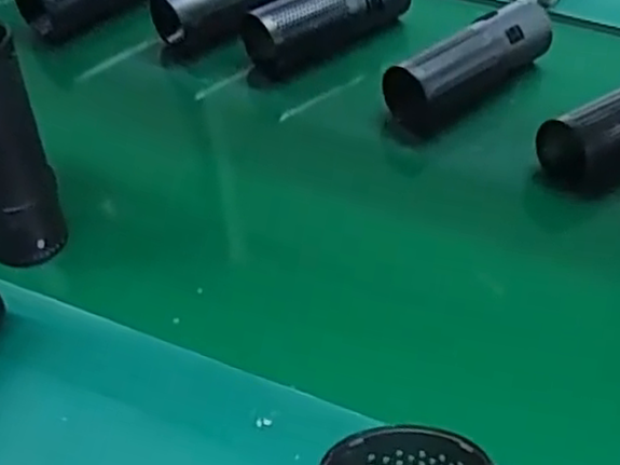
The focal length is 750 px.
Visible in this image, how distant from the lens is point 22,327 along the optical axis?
0.48 metres

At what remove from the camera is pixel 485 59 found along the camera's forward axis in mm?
660

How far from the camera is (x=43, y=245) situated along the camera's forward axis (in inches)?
21.39

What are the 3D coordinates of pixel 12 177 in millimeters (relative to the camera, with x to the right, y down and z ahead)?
(-190, -34, 507)

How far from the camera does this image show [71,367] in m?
0.47

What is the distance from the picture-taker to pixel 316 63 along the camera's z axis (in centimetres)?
72.3

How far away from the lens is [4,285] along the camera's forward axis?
484 mm

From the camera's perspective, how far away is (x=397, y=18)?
0.77 meters

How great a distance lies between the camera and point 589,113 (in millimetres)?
584

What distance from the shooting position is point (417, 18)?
785 millimetres

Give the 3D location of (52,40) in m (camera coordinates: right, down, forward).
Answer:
(-0.246, -0.182, 0.769)
